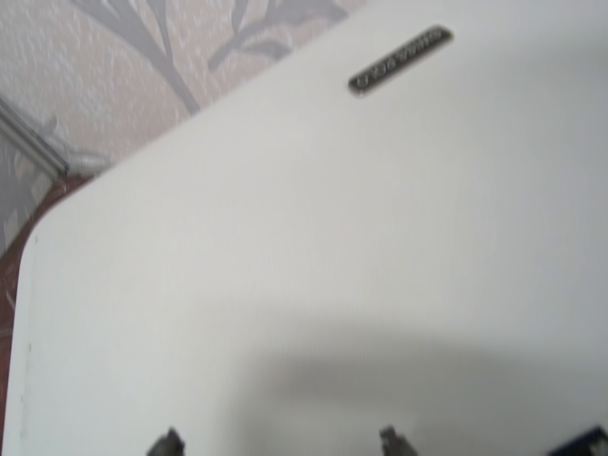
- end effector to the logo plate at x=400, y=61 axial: 5.6 inches
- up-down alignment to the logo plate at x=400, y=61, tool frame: Up: 3.3 inches
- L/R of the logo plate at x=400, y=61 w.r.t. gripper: Right
